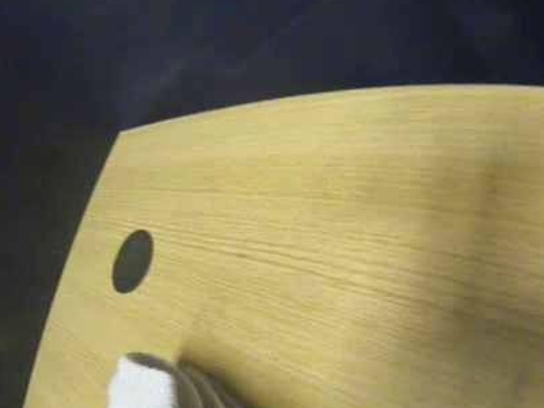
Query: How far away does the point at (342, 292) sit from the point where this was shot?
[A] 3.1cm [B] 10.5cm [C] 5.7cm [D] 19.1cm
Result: D
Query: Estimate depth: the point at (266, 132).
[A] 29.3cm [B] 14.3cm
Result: A
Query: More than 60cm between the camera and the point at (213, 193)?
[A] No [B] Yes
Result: A
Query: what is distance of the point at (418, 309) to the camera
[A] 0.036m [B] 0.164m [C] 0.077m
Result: B
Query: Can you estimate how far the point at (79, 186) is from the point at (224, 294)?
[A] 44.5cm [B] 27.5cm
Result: B
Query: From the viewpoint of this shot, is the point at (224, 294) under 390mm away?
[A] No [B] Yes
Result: B
